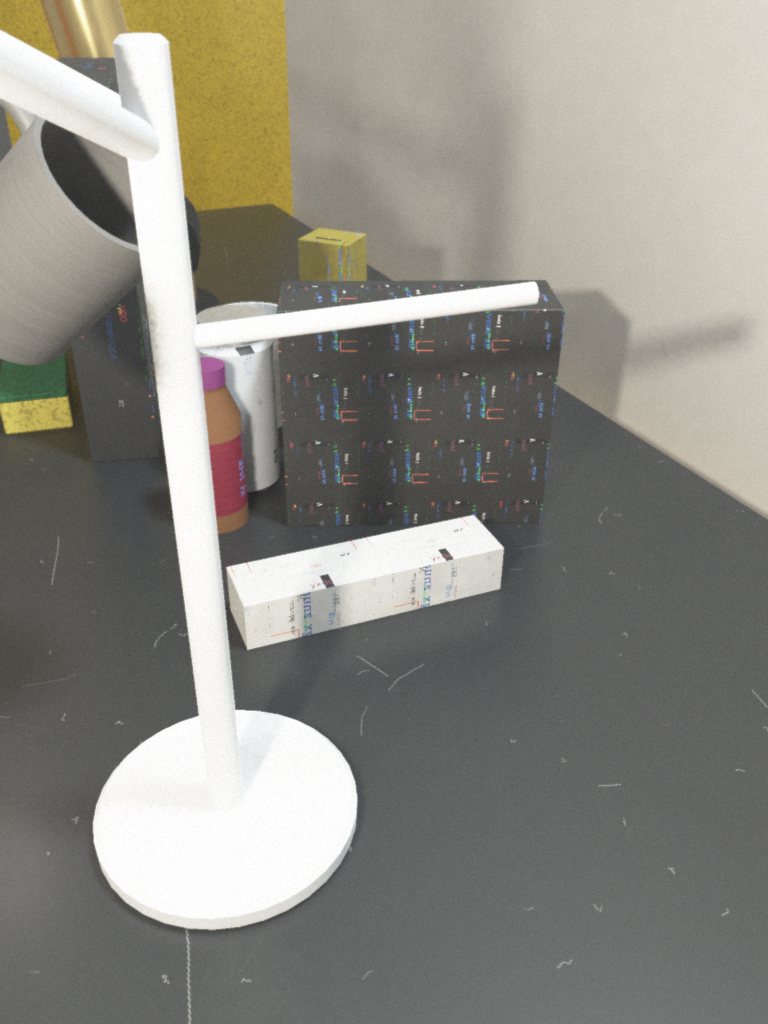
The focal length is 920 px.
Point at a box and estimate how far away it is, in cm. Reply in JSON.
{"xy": [418, 408], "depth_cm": 66.0}
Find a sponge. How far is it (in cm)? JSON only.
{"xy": [36, 396], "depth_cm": 82.3}
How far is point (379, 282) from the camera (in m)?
0.672
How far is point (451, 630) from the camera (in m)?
0.603
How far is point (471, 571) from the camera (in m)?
0.622
